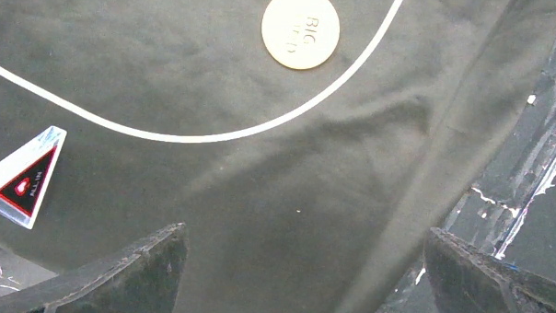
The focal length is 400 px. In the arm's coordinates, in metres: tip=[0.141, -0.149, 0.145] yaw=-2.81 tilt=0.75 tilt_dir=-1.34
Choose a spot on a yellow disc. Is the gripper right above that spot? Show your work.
Yellow disc: at (299, 26)
Spot straight below the gripper: (290, 187)
Offset right in the picture ≈ 0.007 m
Offset up in the picture ≈ 0.107 m
Picture right, in the arm's axes = (cos(yaw), sin(yaw)) = (cos(-2.81), sin(-2.81)) = (-0.946, -0.326)
Picture up, in the arm's axes = (-sin(yaw), cos(yaw)) = (0.326, -0.946)
Move = offset right · picture right + offset up · picture up = 0.007 · (-0.946, -0.326) + 0.107 · (0.326, -0.946) = (0.028, -0.104) m
Goal = tip + move = (0.141, -0.149) + (0.028, -0.104) = (0.169, -0.253) m
Length of the move = √(0.028² + (-0.104)²) = 0.108 m
Lined up (within 0.02 m)? 0.108 ≥ 0.02, so no
